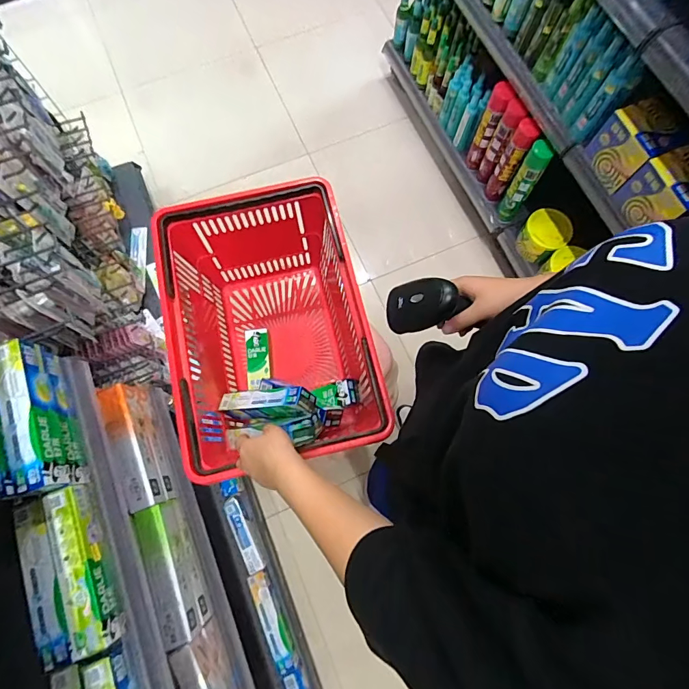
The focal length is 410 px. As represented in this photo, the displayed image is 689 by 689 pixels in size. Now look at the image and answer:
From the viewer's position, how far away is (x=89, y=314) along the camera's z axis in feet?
3.04

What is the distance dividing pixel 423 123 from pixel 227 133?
2.770ft

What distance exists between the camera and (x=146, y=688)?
0.53m

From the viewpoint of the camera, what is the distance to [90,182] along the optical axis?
1.13 metres

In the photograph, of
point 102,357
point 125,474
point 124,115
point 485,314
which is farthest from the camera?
point 124,115

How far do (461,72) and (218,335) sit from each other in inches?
44.72

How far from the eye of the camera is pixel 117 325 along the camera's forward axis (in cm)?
102.2

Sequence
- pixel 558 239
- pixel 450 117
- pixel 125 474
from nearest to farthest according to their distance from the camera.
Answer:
pixel 125 474, pixel 558 239, pixel 450 117

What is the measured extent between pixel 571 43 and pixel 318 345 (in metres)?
0.90

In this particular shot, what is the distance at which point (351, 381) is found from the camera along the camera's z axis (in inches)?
28.73

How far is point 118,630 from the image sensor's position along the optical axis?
512 millimetres

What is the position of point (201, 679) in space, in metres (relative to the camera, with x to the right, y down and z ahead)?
(-0.229, 0.538, 0.654)

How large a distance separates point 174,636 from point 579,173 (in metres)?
1.31

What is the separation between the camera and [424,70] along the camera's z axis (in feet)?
4.68

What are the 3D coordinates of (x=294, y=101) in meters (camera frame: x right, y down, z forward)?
(-0.215, -1.040, 1.742)

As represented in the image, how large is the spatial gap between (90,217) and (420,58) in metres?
1.18

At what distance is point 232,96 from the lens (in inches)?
66.86

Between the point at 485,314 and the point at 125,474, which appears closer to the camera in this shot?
the point at 485,314

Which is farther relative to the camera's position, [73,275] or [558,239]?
[558,239]

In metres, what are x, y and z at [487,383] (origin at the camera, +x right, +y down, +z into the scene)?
(0.092, 0.025, 0.264)

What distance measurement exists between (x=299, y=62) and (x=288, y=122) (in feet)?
0.76

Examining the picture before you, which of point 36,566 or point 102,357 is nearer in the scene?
point 36,566

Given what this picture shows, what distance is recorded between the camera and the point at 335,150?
5.346ft
